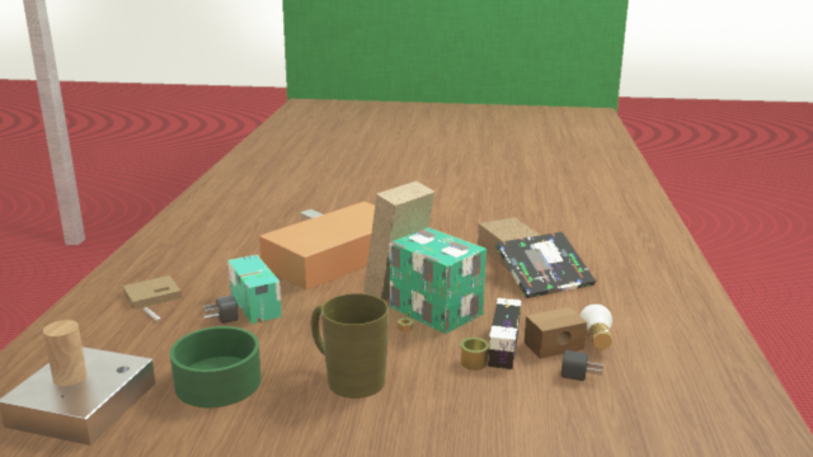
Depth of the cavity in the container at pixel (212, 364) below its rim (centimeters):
4.0
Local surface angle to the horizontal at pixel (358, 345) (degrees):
88
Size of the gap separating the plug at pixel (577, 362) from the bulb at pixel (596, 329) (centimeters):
3.9
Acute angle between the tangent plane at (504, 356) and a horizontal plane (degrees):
90
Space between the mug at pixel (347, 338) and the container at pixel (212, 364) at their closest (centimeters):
6.4
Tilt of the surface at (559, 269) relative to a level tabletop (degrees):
24
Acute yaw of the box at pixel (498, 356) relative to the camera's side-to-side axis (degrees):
78
